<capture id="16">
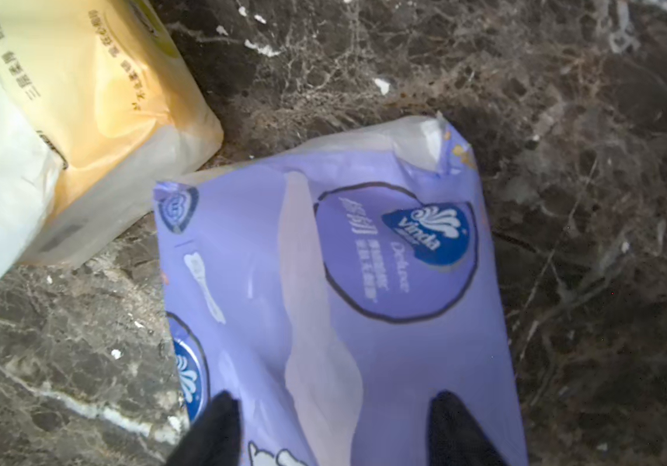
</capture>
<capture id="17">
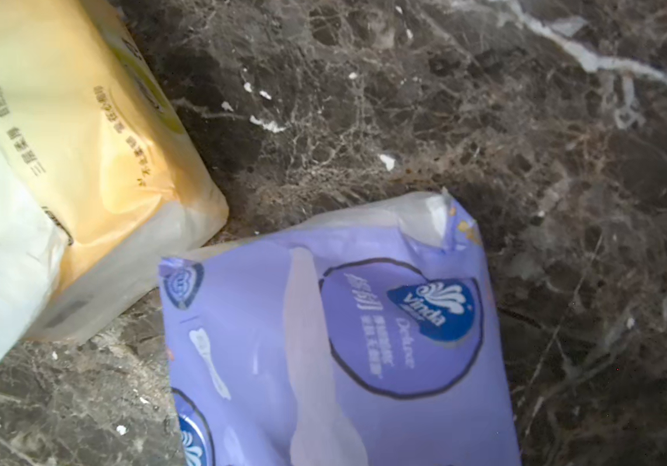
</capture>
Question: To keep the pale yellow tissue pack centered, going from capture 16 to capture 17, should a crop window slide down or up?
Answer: down

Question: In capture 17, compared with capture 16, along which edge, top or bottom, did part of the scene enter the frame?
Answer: top

